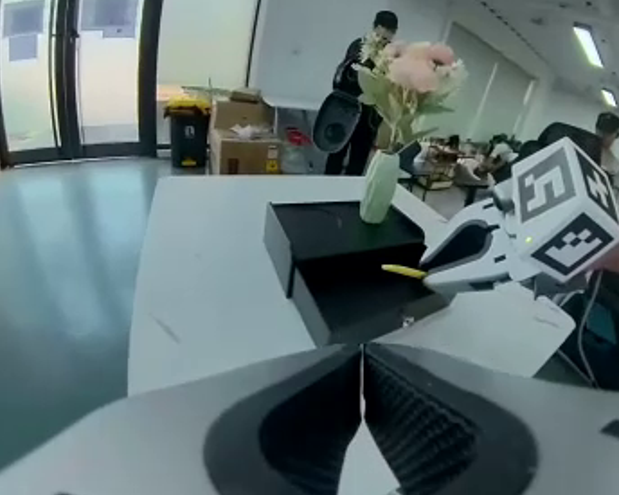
Judging by eye, the spot at (317, 22) is 2.2 meters from the camera.
The depth of the spot at (143, 114) is 2.3 meters.
From the viewpoint of this photo, the spot at (450, 249) is 0.3 meters away.
Measured from the camera, the spot at (373, 184) is 0.4 meters away.
Along the camera's viewing axis, the spot at (270, 24) is 2.1 meters out.
The spot at (130, 152) is at a depth of 2.5 meters.
The spot at (130, 117) appears at a camera distance of 2.3 meters.
